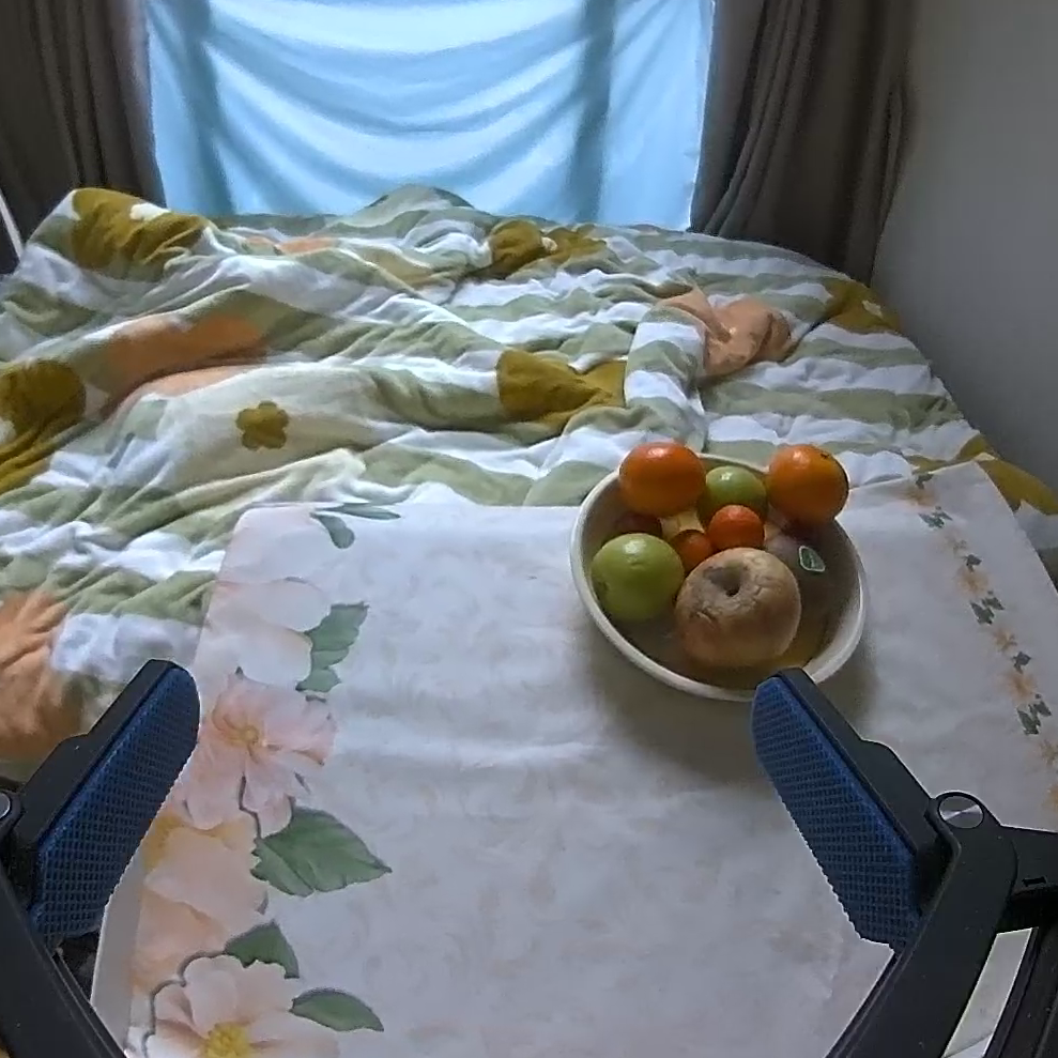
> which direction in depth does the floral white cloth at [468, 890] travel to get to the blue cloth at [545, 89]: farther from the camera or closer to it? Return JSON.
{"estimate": "farther"}
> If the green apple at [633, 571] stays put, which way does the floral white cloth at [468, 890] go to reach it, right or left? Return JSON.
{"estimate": "right"}
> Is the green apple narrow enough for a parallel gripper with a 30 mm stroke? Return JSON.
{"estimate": false}
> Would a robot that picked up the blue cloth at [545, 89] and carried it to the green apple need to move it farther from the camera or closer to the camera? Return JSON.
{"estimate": "closer"}
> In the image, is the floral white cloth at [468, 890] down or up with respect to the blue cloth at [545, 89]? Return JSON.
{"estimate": "down"}
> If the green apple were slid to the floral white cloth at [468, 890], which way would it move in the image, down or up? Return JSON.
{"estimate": "down"}
